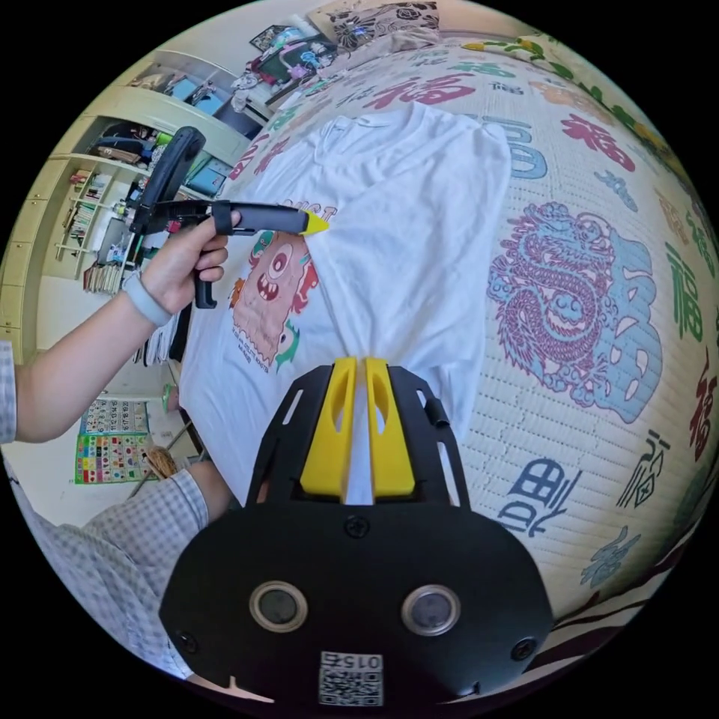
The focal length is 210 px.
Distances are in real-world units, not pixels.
The spot at (508, 440) lies at a distance from the spot at (188, 395) of about 668 millimeters.
The spot at (296, 242) lies at a distance from the spot at (437, 209) of about 181 millimeters.
The spot at (409, 281) lies at a distance from the spot at (421, 298) of about 20 millimeters.
The spot at (421, 298) sits 165 millimeters from the camera.
Depth-wise, the spot at (188, 395) exceeds the spot at (386, 337) by 277 millimeters.
The spot at (437, 209) has a depth from the camera of 158 millimeters.
From the look of it, the spot at (296, 242) is 244 millimeters from the camera.
